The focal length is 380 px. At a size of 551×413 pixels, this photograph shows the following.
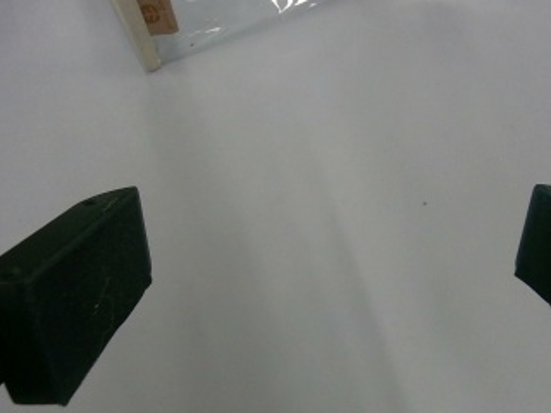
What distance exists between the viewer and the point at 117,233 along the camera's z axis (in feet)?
0.260

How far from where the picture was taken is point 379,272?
22.5 cm

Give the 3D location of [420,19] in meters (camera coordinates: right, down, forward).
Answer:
(0.100, -0.128, 0.248)

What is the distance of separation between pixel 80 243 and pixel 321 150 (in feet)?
0.620

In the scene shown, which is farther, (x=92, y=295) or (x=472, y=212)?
(x=472, y=212)

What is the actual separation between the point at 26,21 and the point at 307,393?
31.5cm

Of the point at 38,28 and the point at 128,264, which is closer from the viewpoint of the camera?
the point at 128,264

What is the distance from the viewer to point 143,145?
25.3 cm

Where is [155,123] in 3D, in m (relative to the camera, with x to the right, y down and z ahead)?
(-0.079, -0.055, 0.255)

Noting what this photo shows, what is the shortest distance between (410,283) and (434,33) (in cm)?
16.8

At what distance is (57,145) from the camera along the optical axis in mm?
259

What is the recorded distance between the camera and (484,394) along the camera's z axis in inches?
8.18

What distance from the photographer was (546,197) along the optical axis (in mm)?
77

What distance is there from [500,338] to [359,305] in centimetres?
8.6

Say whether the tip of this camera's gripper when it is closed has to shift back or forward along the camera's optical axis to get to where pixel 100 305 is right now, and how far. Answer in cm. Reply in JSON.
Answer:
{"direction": "back", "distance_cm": 3.8}

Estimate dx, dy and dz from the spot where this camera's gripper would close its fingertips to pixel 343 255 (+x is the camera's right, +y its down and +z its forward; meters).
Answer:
(0.024, 0.024, 0.117)

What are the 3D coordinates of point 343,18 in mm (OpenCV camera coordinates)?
(47, -130, 253)

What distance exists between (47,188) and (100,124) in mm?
53

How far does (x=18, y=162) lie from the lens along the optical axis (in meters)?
0.259

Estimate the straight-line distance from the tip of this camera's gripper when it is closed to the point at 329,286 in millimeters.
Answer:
124

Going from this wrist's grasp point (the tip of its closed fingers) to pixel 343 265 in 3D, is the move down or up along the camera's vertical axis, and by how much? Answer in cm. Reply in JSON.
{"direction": "down", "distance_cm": 3.0}

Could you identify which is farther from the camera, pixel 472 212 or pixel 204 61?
pixel 204 61

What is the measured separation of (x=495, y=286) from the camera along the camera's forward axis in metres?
0.217

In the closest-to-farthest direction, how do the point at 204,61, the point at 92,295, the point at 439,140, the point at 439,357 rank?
1. the point at 92,295
2. the point at 439,357
3. the point at 439,140
4. the point at 204,61

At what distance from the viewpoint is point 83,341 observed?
69 millimetres

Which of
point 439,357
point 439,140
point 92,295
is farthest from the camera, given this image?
point 439,140

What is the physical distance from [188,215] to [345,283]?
0.350ft
